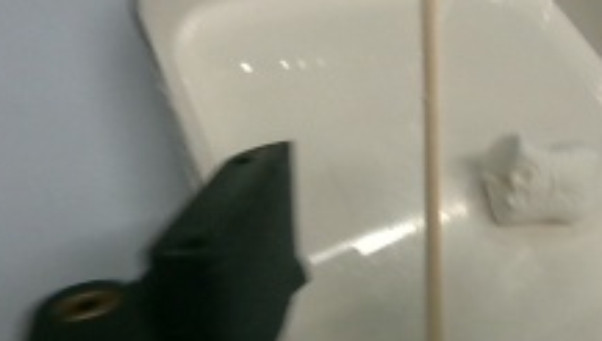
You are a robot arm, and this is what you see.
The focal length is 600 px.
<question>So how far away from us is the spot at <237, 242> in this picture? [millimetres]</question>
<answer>76 millimetres</answer>
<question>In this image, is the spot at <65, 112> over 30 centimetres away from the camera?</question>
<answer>No</answer>
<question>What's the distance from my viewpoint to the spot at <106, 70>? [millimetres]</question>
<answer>166 millimetres</answer>
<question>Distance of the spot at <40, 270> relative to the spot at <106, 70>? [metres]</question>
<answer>0.056 metres</answer>
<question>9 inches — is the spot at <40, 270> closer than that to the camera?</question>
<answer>Yes</answer>
